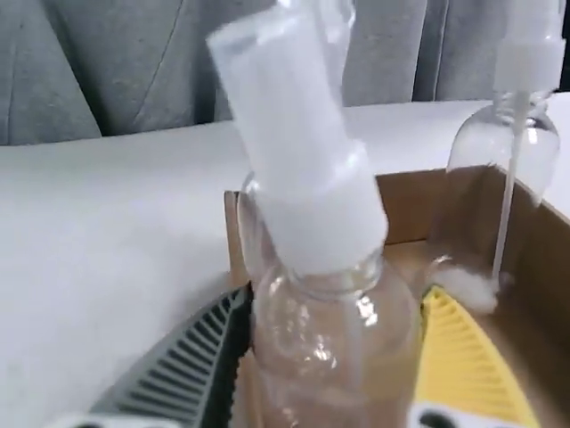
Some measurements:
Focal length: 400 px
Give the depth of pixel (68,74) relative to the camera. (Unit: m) 0.320 m
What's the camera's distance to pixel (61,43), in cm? 32.9 cm
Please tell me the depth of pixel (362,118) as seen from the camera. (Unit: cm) 37.4 cm
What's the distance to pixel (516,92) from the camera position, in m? 0.148 m
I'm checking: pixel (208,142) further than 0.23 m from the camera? Yes
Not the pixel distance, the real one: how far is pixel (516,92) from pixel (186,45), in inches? 9.8 in
